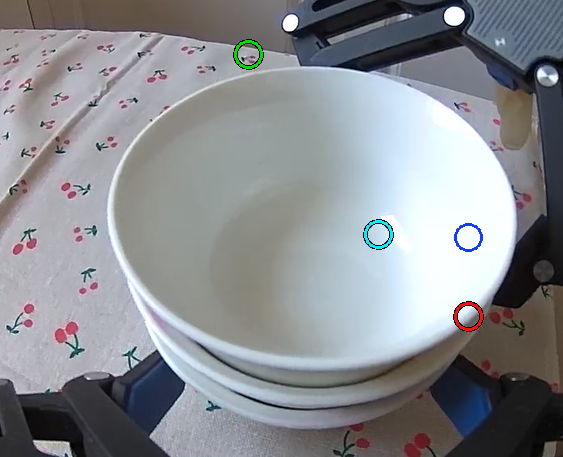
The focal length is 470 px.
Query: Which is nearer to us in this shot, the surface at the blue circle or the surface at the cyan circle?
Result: the surface at the blue circle
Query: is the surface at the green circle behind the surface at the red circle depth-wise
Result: yep
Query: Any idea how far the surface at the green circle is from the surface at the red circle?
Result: 11.2 inches
